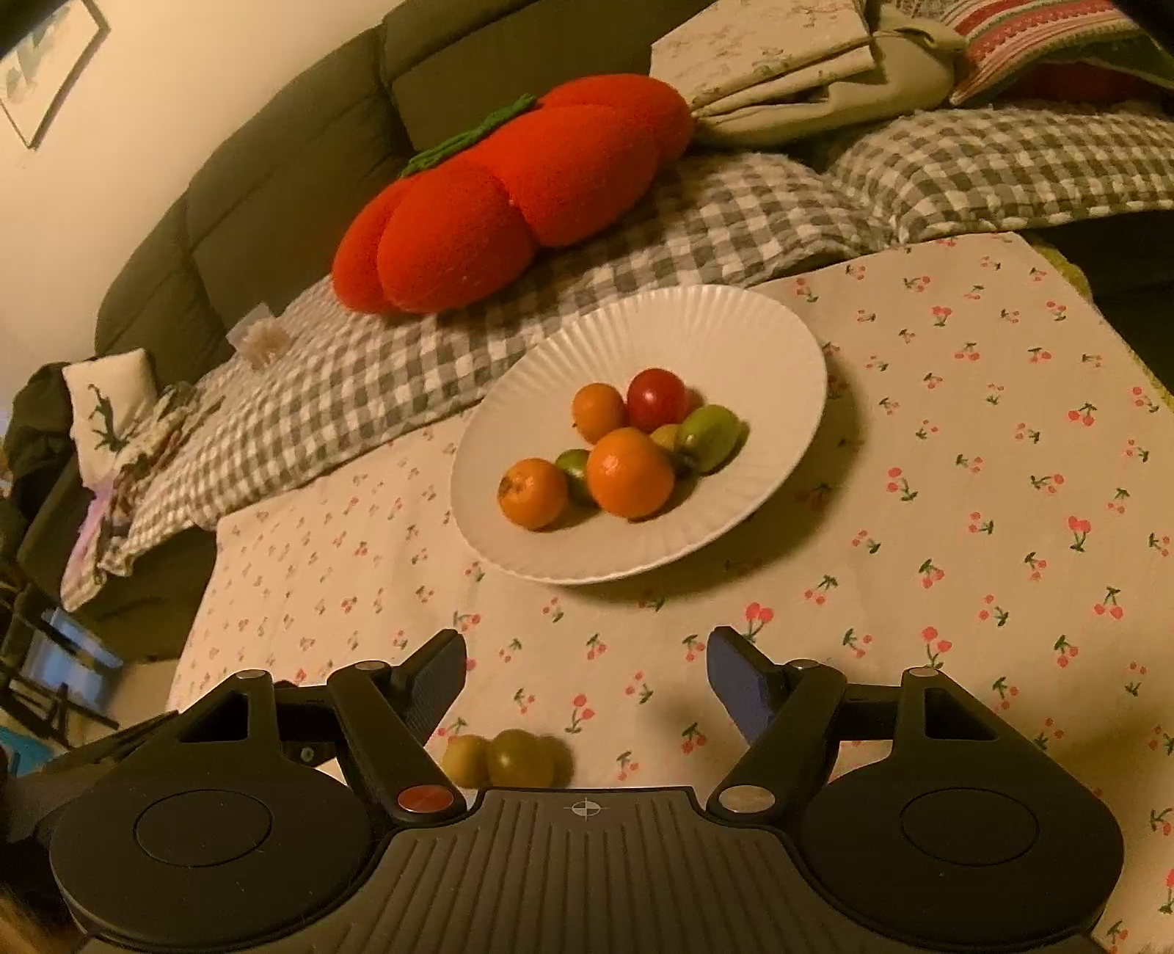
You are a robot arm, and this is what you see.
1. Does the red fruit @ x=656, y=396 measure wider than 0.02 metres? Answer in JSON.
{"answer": true}
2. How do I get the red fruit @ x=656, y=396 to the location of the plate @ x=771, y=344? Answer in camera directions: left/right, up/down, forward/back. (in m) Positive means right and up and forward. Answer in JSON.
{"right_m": 0.062, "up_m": 0.028, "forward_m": -0.012}
